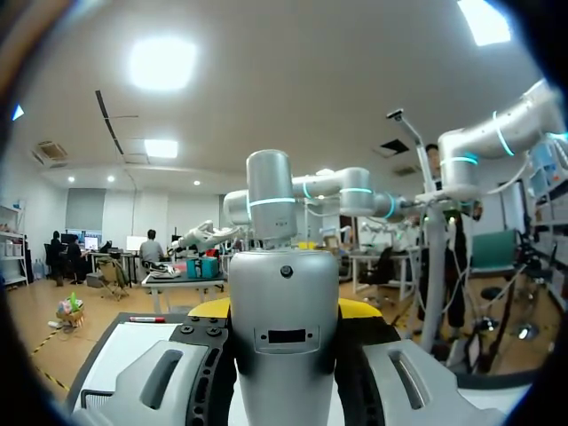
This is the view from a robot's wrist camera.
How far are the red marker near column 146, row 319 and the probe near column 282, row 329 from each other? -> 0.7m
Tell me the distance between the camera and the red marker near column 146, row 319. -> 0.5m
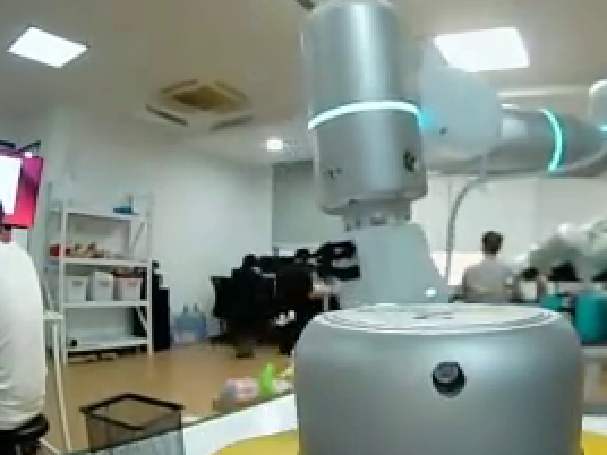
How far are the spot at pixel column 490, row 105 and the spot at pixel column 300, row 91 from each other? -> 4.1m
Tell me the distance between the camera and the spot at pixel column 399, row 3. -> 2.7m
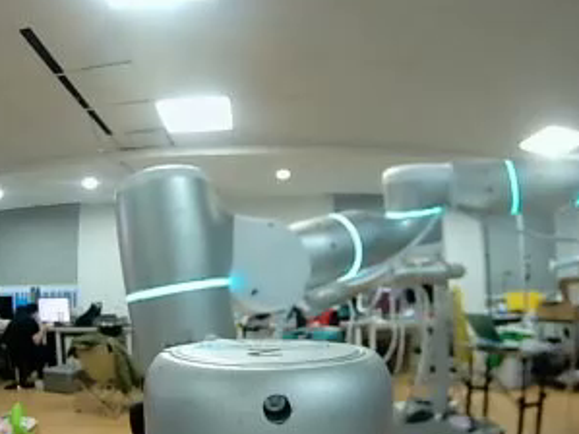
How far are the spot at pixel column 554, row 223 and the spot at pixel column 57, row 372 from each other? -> 6.3m
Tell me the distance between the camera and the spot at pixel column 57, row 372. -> 3.9m
